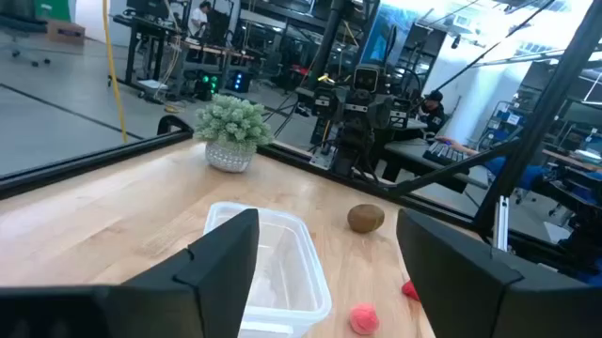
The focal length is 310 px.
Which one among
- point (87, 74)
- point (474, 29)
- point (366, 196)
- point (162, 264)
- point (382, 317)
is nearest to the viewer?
point (162, 264)

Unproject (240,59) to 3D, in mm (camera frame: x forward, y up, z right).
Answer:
(3962, 1471, -824)

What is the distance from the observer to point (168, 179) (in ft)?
1.640

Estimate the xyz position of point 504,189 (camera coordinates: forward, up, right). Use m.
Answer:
(0.689, -0.039, 0.459)

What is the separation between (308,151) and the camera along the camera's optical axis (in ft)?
2.886

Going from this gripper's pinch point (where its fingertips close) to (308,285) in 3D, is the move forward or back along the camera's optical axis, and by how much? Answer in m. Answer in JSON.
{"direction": "forward", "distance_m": 0.198}

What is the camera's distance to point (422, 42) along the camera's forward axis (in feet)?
11.549

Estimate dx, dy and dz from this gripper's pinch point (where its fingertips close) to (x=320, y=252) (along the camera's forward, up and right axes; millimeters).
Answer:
(330, -96, 14)

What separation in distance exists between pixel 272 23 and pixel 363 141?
3.609 m

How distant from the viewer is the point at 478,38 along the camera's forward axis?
3490mm

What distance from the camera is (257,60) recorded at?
13.000 ft

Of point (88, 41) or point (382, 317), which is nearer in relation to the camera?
point (382, 317)

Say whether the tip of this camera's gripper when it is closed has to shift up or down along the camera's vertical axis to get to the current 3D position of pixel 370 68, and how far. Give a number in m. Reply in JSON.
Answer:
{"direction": "up", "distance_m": 0.216}

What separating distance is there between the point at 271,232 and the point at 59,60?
503.4cm

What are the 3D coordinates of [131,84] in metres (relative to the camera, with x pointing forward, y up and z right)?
(3.653, 1.068, -2.083)

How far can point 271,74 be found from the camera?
3998 mm

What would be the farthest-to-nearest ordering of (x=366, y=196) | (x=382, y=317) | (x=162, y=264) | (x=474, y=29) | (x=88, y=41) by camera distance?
(x=88, y=41)
(x=474, y=29)
(x=366, y=196)
(x=382, y=317)
(x=162, y=264)

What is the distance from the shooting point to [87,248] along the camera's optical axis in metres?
0.313

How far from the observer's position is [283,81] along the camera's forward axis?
13.066 ft

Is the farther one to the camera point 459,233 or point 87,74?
point 87,74

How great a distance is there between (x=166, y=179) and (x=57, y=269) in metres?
0.233

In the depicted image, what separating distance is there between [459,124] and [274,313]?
3.737 metres

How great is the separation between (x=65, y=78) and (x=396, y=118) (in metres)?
4.173

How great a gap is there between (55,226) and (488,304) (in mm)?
407

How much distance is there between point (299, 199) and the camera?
591 millimetres

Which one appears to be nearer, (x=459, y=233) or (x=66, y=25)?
(x=459, y=233)

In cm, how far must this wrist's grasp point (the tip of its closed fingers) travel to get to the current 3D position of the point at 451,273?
4.4
